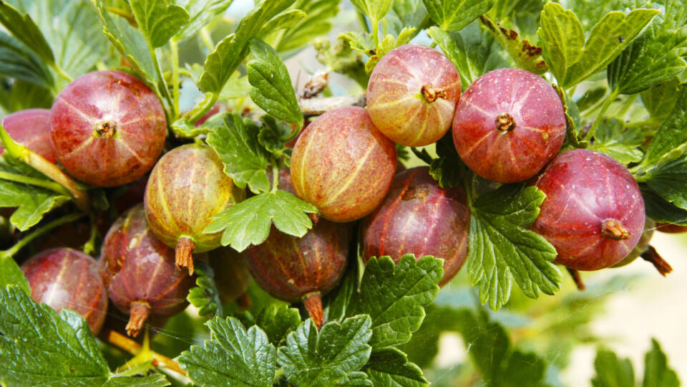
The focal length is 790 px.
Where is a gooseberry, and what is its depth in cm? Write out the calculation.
Location: (301, 261)
Edge pixels: (277, 297), (328, 221)
Size in the image = √((328 − 277)² + (297 − 221)²) = 92 px
Actual size ≈ 1.8 cm
Depth = focal length × actual size / size in the image = 790 × 1.8 / 92 = 15.5 cm
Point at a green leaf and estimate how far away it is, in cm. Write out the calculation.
Location: (509, 246)
Edge pixels: (503, 185), (507, 300)
Size in the image = √((507 − 503)² + (300 − 185)²) = 115 px
Actual size ≈ 2.1 cm
Depth = focal length × actual size / size in the image = 790 × 2.1 / 115 = 14.4 cm
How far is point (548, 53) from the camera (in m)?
0.14
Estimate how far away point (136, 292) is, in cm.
15.9
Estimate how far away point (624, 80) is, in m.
0.15
